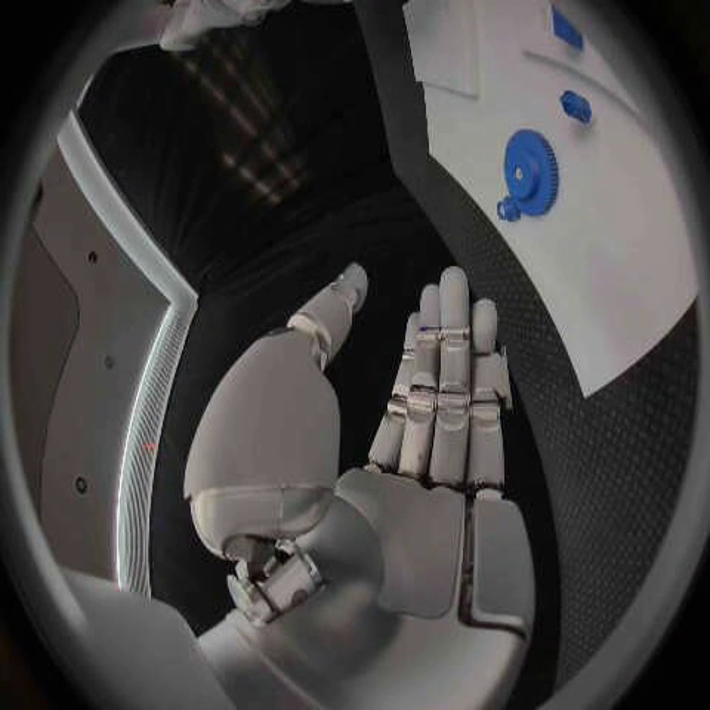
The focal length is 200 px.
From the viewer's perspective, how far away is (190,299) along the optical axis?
1266 millimetres

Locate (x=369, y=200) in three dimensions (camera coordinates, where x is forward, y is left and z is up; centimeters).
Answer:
(134.4, -8.4, 93.4)

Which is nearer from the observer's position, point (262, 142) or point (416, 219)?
point (262, 142)

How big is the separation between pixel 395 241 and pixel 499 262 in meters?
1.054

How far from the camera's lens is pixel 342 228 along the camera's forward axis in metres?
1.306

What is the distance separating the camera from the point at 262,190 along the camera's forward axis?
108.6 cm

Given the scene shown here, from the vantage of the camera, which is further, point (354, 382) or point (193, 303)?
point (193, 303)

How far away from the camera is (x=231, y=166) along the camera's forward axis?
887 mm

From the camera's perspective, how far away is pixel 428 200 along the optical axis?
0.396 m

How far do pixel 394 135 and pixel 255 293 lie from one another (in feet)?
3.881

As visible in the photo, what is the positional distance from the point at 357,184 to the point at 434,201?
44.76 inches

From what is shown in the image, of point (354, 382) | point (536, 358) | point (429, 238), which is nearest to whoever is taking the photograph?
point (536, 358)

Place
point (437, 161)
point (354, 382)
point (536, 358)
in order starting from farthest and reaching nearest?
point (354, 382) > point (437, 161) > point (536, 358)

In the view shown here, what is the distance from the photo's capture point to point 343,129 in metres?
0.926

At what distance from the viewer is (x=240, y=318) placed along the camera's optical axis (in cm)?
122.7

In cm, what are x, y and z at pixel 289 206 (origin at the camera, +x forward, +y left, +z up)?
(123.8, 48.8, 85.2)

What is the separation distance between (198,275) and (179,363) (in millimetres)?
592

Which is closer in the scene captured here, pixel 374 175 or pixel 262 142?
pixel 262 142

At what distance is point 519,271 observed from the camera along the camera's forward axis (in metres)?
0.178

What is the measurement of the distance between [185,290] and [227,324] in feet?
1.645

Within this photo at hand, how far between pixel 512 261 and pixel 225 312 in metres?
1.611

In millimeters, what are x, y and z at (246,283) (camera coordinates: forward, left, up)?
(1349, 841, 438)

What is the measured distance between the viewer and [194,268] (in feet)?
4.106
